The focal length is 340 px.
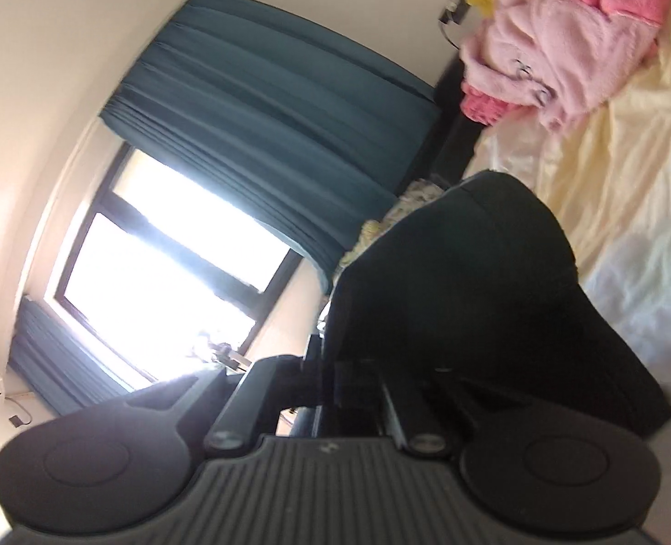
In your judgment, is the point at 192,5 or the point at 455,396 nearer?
the point at 455,396

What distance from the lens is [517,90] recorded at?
0.462 metres

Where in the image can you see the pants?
(472, 296)

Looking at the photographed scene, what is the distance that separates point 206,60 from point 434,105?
1.318 meters

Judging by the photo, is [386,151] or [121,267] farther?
[121,267]

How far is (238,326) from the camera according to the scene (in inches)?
74.31

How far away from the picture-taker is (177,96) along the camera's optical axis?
62.00 inches

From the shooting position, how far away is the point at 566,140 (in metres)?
0.340

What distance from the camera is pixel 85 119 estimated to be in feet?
4.786

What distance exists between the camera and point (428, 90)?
1.662 meters

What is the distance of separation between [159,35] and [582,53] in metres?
2.261

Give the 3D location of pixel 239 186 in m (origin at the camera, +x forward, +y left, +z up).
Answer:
(1.614, 0.475, 0.426)

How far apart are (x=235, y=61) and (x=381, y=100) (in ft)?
2.774

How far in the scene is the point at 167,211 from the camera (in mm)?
1844

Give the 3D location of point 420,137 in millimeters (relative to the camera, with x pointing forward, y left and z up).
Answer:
(1674, -455, 711)

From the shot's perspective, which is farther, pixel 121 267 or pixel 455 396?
pixel 121 267

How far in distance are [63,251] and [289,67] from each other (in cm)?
184.3

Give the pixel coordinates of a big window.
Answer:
(161, 260)

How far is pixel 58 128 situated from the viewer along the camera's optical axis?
1.393m
